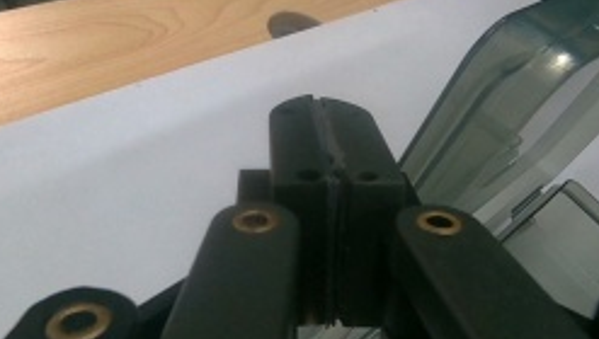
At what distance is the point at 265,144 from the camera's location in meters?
0.28

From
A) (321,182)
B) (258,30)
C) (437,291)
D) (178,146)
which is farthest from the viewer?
(258,30)

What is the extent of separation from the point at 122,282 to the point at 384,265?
14.9 centimetres

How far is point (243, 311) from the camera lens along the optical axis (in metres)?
0.06

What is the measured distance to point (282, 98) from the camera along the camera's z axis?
0.31 metres

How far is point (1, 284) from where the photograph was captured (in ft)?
0.63

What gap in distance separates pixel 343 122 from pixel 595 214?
21.3 cm

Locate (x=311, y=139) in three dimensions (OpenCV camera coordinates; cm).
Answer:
(0.2, -0.6, 10.5)

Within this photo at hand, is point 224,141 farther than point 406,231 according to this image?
Yes

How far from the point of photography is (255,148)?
27.5 cm

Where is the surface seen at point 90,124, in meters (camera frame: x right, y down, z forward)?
(-0.101, -0.022, 0.251)

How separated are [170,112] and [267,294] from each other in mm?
220

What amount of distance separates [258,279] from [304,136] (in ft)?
0.14

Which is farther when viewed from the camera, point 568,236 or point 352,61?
point 352,61

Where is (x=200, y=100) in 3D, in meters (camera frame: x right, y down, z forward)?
(-0.054, -0.037, 0.284)

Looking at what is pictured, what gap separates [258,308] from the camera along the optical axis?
6.3cm

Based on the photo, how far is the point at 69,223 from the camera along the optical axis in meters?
0.22

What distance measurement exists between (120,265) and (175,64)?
0.508 feet

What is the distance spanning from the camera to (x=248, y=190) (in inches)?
3.75

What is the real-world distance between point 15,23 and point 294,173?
28.3 cm

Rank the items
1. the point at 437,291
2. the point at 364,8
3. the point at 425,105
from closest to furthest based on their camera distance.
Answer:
1. the point at 437,291
2. the point at 425,105
3. the point at 364,8

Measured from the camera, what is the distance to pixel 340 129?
0.352 feet

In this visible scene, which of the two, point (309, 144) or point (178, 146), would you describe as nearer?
point (309, 144)
